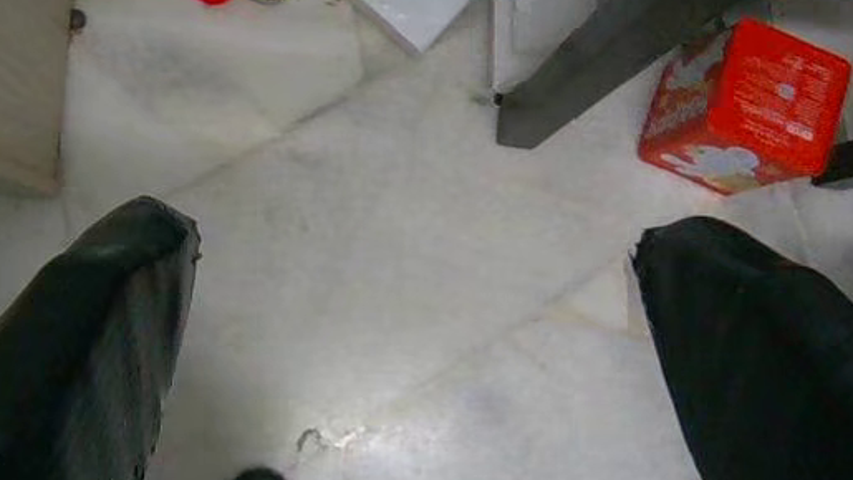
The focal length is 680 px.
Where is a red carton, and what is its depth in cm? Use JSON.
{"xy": [744, 118], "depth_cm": 60.0}
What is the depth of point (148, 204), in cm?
9.5
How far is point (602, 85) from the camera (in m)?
0.495
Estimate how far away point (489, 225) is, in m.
0.689
